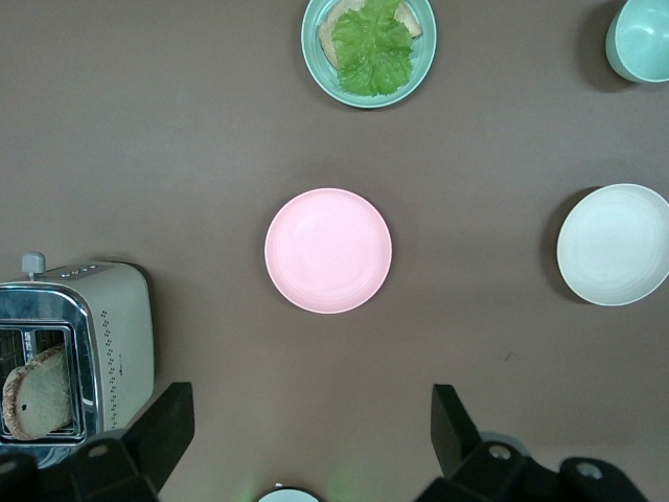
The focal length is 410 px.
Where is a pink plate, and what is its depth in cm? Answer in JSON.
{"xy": [328, 248], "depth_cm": 64.7}
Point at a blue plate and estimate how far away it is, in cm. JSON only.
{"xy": [324, 72], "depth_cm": 60.3}
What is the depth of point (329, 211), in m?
0.639
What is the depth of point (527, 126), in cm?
63.1
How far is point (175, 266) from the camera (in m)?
0.653
